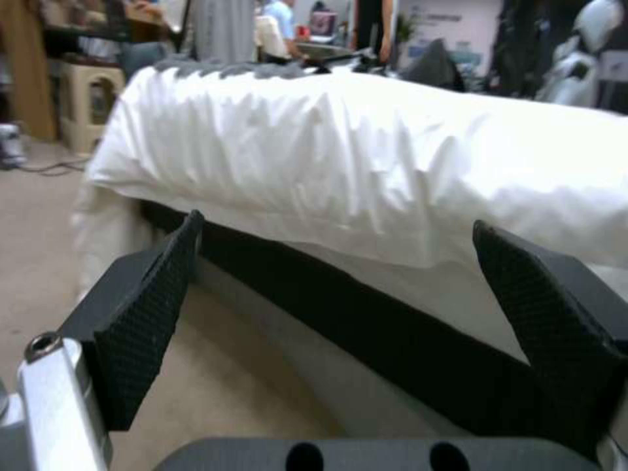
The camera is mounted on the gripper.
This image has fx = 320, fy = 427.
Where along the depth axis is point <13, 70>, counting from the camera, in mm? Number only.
1963

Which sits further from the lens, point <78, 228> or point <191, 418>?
point <78, 228>

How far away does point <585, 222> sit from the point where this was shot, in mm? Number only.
306

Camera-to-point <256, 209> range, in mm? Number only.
578

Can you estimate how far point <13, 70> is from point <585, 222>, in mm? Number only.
2830

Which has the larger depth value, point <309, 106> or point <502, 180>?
point <309, 106>

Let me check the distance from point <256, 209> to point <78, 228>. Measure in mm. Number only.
636

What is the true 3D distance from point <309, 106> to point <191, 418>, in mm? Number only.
533

